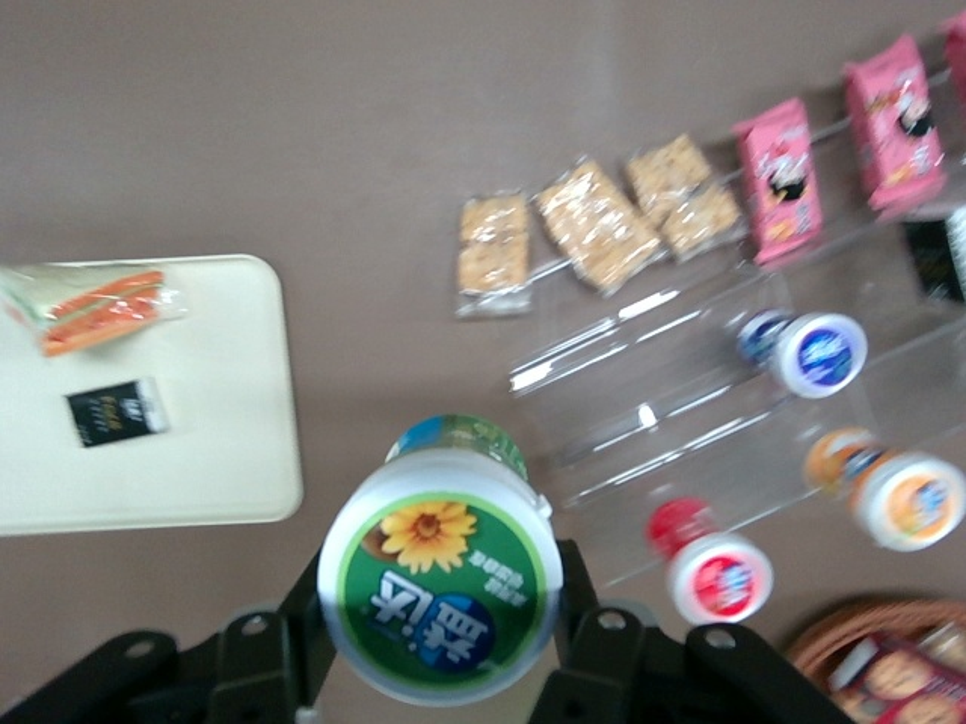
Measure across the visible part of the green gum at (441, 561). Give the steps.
Real span ≈ 5.5 cm
Opposite edges: (356, 490), (543, 647)
Span in the image = √((543 − 356)² + (647 − 490)²) = 244 px
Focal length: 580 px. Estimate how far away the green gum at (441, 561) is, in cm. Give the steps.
Distance from the camera = focal length × real span ÷ span in the image = 580 × 5.5 ÷ 244 = 13.1 cm
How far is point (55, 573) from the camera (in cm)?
60.0
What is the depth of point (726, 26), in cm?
52.6
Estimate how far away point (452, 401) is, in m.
0.58
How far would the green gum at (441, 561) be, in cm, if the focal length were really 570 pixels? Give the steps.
Distance from the camera = focal length × real span ÷ span in the image = 570 × 5.5 ÷ 244 = 12.8 cm
